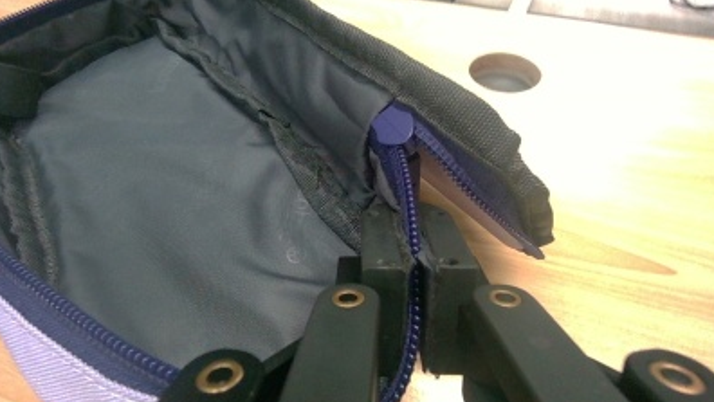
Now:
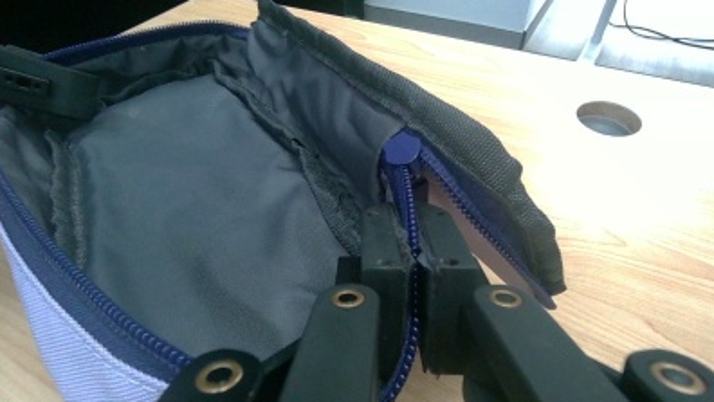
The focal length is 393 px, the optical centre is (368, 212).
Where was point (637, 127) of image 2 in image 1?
[537, 79]
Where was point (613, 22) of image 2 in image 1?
out of view
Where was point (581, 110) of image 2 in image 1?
[476, 64]
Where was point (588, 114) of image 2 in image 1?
[486, 68]
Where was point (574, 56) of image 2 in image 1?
[506, 5]
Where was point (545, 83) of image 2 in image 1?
[437, 35]
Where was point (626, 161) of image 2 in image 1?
[524, 122]
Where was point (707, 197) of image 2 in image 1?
[611, 158]
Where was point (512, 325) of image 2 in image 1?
on the gripper
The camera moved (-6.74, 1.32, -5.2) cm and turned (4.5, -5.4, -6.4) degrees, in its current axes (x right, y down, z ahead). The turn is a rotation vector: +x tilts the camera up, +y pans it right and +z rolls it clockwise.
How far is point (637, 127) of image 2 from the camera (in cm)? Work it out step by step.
Match in image 1: (537, 79)
Lens distortion: small
Without the rotation = (537, 79) rotated by (-4.5, 5.4, 6.4) degrees = (591, 129)
Disparity in x = 591 - 637 = -46 px
Pixels from centre = 591 - 368 = 223 px
Depth = (focal length × move right - pixels from centre × move ahead) / disparity = (393 × (-6.74) - 223 × (-5.2)) / (-46) = (-2648.82 - (-1159.6)) / (-46) = -1489.22 / (-46) = 32.4 cm
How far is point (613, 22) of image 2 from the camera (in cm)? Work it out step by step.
Match in image 1: out of view, so can't triangulate
Estimated depth ≈ 174.3 cm
